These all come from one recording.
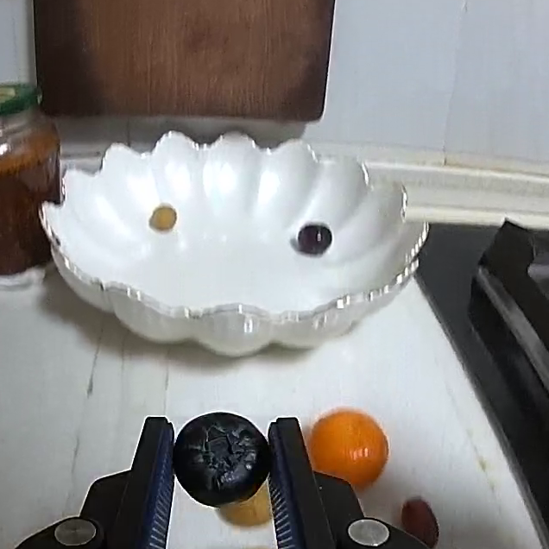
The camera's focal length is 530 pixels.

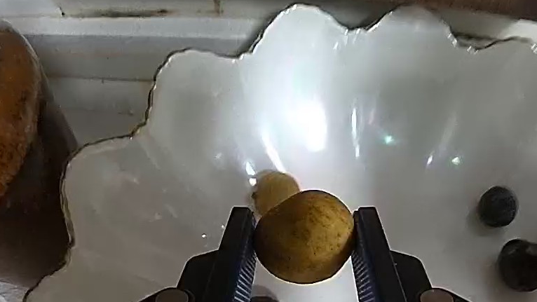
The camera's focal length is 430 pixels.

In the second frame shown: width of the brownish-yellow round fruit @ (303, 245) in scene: 2.7 cm
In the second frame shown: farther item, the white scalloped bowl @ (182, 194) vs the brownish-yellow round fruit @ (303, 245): the white scalloped bowl
